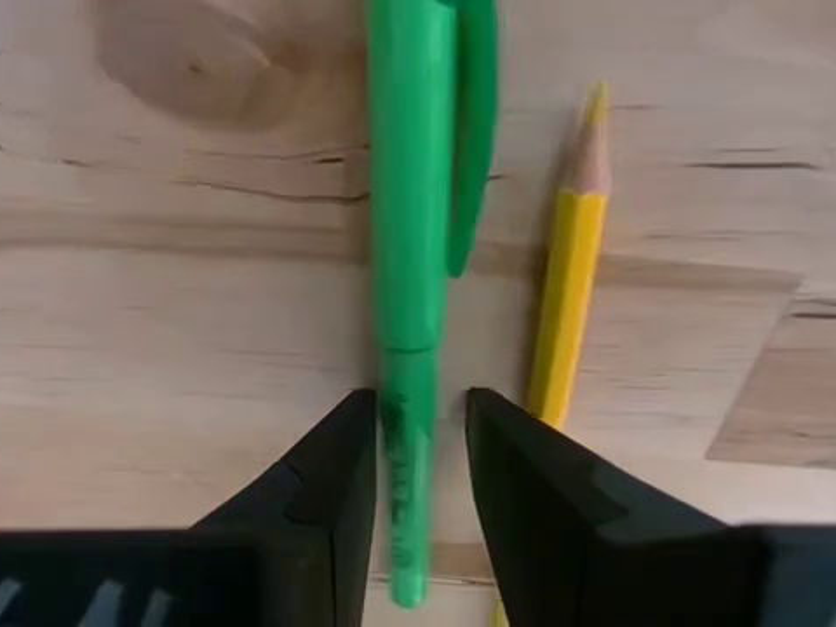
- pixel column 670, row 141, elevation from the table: 0mm
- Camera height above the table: 85mm
